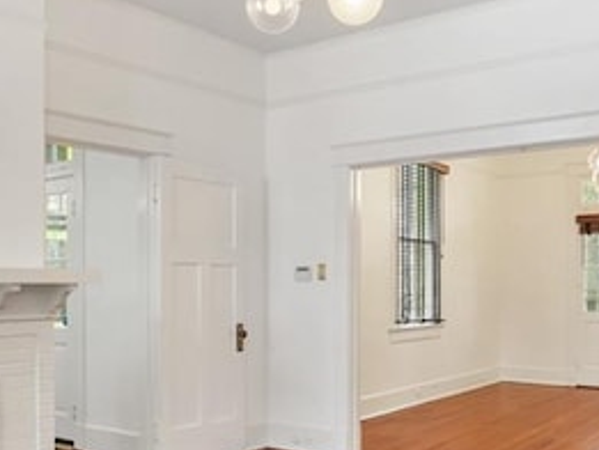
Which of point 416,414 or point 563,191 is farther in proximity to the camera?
point 563,191

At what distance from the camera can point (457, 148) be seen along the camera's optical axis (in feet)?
17.3

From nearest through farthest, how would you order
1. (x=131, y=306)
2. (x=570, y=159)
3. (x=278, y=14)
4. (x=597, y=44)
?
(x=278, y=14), (x=597, y=44), (x=131, y=306), (x=570, y=159)

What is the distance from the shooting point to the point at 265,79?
6.27m

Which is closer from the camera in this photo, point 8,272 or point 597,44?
point 8,272

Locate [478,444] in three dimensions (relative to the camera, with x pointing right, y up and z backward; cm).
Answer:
(149, -183, -605)

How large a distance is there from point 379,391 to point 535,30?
13.2ft

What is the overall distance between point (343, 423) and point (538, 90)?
2.78 meters

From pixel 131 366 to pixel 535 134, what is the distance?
3.35 metres

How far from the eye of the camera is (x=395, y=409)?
25.1 feet

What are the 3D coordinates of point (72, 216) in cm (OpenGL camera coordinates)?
(-190, 5, -620)

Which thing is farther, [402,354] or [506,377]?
[506,377]

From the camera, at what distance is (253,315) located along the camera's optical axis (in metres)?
5.94

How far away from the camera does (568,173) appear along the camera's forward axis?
970 cm

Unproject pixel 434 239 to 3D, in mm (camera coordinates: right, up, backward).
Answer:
(1601, -196, -8792)

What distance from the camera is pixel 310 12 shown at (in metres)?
5.36

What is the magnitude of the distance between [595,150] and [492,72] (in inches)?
134

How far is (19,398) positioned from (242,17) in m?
3.02

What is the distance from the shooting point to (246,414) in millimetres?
5801

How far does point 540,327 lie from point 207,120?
6014 mm

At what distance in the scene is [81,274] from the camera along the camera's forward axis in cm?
420

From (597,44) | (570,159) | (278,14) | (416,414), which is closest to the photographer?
(278,14)
